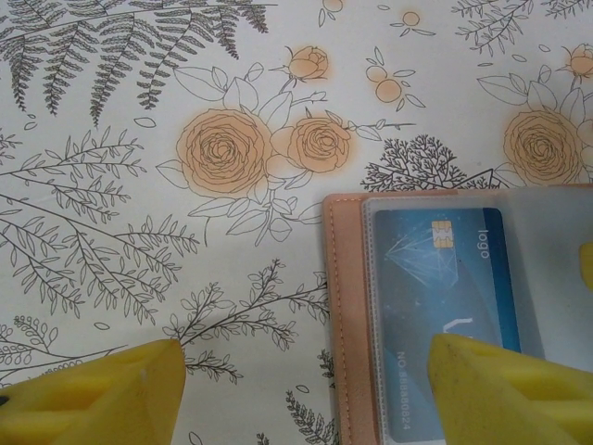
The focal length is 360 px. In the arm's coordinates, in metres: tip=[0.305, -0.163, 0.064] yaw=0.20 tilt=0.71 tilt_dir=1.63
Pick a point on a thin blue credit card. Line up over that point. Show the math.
Thin blue credit card: at (441, 263)
Where the gripper would land: (291, 341)
Error right in the image: about 0.058 m
Error up in the image: about 0.029 m
Image right, in the arm's axes = (cos(yaw), sin(yaw)) = (cos(0.20), sin(0.20)) = (0.980, 0.199)
Image up, in the arm's axes = (-sin(yaw), cos(yaw)) = (-0.199, 0.980)
Move = error right * image right + error up * image up = 0.058 * (0.980, 0.199) + 0.029 * (-0.199, 0.980) = (0.051, 0.040) m
New position = tip + move = (0.305, -0.163) + (0.051, 0.040) = (0.356, -0.123) m
Distance to move = sqrt(0.051^2 + 0.040^2) = 0.065 m
Lined up already (within 0.02 m)? 0.065 >= 0.02, so no
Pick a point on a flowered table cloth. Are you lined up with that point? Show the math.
Flowered table cloth: at (180, 134)
Where the gripper would land: (291, 341)
Error right in the image: about -0.048 m
Error up in the image: about 0.085 m
Image right, in the arm's axes = (cos(yaw), sin(yaw)) = (cos(0.20), sin(0.20)) = (0.980, 0.199)
Image up, in the arm's axes = (-sin(yaw), cos(yaw)) = (-0.199, 0.980)
Move = error right * image right + error up * image up = -0.048 * (0.980, 0.199) + 0.085 * (-0.199, 0.980) = (-0.064, 0.074) m
New position = tip + move = (0.305, -0.163) + (-0.064, 0.074) = (0.241, -0.089) m
Distance to move = sqrt((-0.064)^2 + 0.074^2) = 0.098 m
Lined up (within 0.02 m)? 0.098 >= 0.02, so no
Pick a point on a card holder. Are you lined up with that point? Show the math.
Card holder: at (525, 208)
Where the gripper would land: (291, 341)
Error right in the image: about 0.098 m
Error up in the image: about 0.052 m
Image right, in the arm's axes = (cos(yaw), sin(yaw)) = (cos(0.20), sin(0.20)) = (0.980, 0.199)
Image up, in the arm's axes = (-sin(yaw), cos(yaw)) = (-0.199, 0.980)
Move = error right * image right + error up * image up = 0.098 * (0.980, 0.199) + 0.052 * (-0.199, 0.980) = (0.086, 0.070) m
New position = tip + move = (0.305, -0.163) + (0.086, 0.070) = (0.391, -0.093) m
Distance to move = sqrt(0.086^2 + 0.070^2) = 0.111 m
Lined up (within 0.02 m)? 0.111 >= 0.02, so no
